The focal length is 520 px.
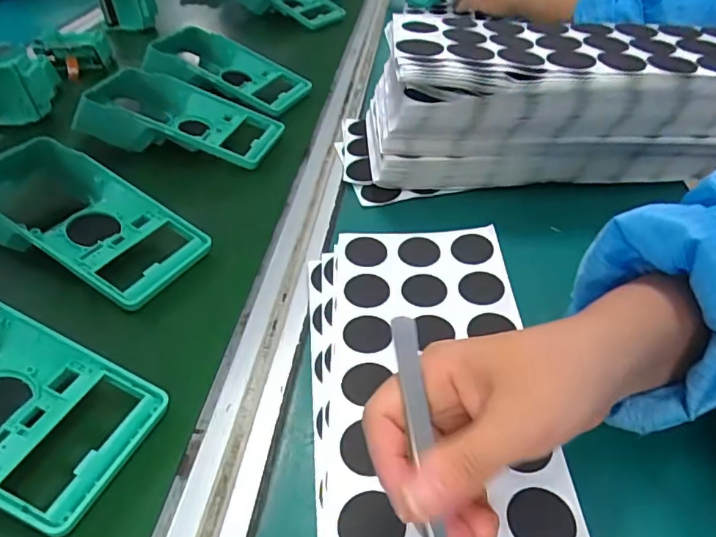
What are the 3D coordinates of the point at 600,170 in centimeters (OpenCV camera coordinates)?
(20.3, -8.2, 42.4)

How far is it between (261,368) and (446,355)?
0.13 meters

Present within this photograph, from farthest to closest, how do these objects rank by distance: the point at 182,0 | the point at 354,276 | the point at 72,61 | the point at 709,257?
the point at 182,0, the point at 72,61, the point at 354,276, the point at 709,257

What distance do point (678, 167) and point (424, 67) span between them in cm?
23.9

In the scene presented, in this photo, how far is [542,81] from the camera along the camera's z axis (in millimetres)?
359

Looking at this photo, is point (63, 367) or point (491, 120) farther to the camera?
point (491, 120)

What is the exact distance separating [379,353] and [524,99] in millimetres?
210

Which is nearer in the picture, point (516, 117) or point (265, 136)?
point (516, 117)

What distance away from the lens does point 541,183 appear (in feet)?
1.43

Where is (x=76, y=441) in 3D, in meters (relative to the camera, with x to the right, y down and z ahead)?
(-0.146, 0.090, 0.278)

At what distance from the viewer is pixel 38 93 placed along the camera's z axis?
0.56m

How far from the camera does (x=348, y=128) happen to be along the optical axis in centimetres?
51.4

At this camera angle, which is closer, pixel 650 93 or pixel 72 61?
pixel 650 93

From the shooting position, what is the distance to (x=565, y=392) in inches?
7.80

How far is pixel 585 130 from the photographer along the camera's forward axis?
38.7 cm

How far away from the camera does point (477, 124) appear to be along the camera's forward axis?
382 millimetres

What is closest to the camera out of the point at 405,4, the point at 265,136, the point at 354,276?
the point at 354,276

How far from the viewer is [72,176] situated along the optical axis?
0.43 m

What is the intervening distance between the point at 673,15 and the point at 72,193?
631mm

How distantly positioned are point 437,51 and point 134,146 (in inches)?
11.97

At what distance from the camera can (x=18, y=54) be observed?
0.54 m

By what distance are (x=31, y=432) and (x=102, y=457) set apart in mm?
38

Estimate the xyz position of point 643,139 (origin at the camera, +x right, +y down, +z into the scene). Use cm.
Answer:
(22.3, -10.1, 39.4)
